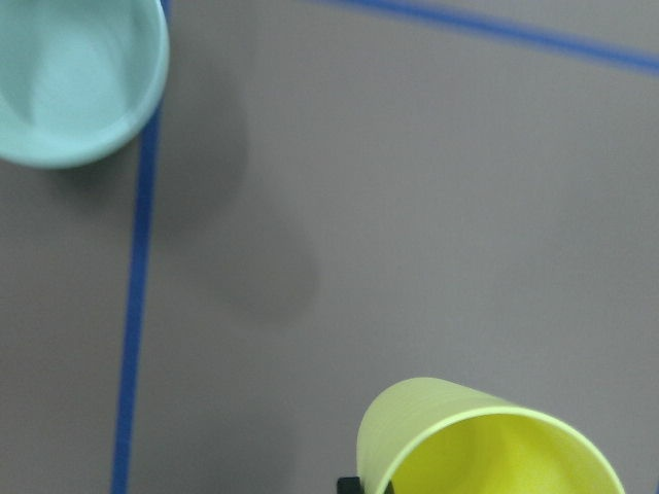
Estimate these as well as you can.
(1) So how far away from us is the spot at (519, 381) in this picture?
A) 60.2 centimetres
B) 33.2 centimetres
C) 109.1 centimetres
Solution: B
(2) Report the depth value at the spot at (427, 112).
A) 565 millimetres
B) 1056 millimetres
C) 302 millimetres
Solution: C
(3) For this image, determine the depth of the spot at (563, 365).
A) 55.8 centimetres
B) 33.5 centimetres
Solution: B
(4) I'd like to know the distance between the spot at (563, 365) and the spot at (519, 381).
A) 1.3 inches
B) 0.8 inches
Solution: A
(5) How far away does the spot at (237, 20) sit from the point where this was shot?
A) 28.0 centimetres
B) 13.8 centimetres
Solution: A
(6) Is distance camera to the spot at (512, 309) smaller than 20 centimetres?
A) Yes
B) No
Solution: B
